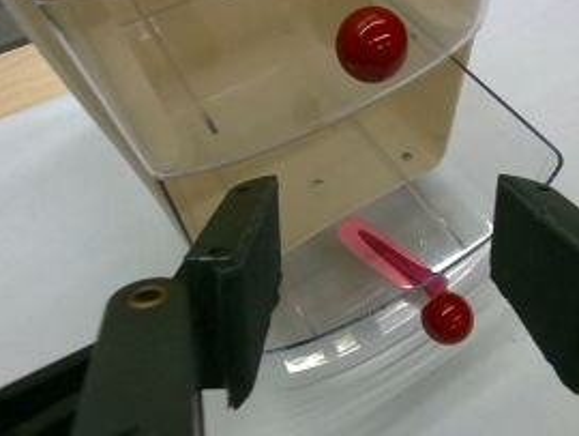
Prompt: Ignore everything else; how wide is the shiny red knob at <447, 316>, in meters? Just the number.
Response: 0.017

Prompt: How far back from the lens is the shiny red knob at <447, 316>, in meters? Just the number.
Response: 0.152

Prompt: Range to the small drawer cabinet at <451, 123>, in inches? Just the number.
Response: 8.5

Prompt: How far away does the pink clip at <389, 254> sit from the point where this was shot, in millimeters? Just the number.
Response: 231

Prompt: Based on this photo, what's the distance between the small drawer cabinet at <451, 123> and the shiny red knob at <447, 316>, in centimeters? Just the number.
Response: 9.6

